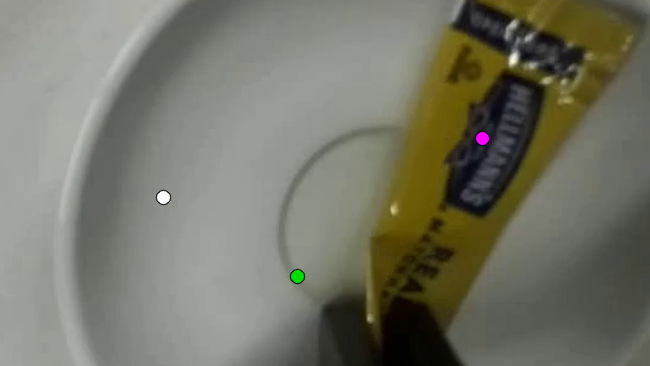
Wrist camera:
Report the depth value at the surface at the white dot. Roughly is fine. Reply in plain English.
I'd say 16 cm.

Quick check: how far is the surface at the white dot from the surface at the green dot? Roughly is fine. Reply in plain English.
Somewhere around 3 cm.

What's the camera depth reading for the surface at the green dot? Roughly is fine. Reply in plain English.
17 cm, roughly.

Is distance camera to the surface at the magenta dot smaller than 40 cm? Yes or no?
yes

